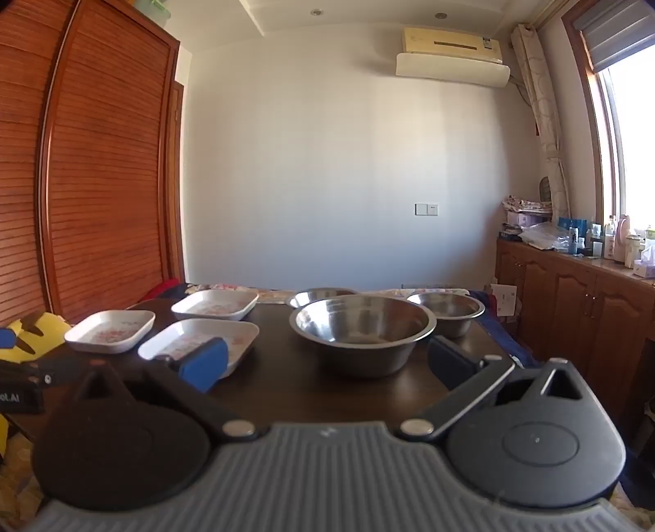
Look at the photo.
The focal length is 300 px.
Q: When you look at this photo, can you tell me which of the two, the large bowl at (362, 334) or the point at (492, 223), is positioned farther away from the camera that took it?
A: point at (492, 223)
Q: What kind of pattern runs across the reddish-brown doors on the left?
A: The doors are covered in narrow horizontal slats or lines.
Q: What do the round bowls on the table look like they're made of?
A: Shiny metal, likely stainless steel
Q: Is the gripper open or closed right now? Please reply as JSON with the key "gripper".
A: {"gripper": "open"}
